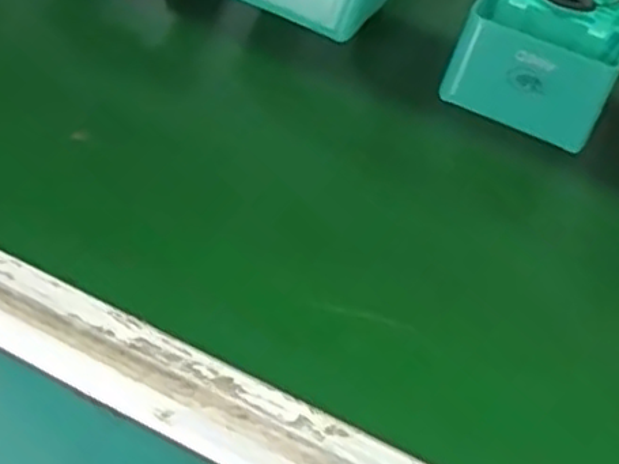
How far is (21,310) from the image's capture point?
360 mm

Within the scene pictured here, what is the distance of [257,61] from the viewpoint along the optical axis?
461 mm

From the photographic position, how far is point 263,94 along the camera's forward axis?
452 millimetres

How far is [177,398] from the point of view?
0.346m

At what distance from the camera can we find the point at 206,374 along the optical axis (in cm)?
35.4

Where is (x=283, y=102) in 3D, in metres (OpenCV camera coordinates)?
(-0.015, -0.072, 0.451)

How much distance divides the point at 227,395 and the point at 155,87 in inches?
7.40

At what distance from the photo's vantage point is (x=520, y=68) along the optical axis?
0.402m

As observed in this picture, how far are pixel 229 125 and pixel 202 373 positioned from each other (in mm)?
149

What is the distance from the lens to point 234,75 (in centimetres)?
45.7

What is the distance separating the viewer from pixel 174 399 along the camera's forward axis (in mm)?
347

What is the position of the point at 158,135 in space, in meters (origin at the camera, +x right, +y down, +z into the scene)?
(-0.082, -0.053, 0.438)

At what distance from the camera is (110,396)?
1.127 ft

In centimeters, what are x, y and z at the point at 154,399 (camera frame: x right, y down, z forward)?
(-6.4, 6.8, 34.5)
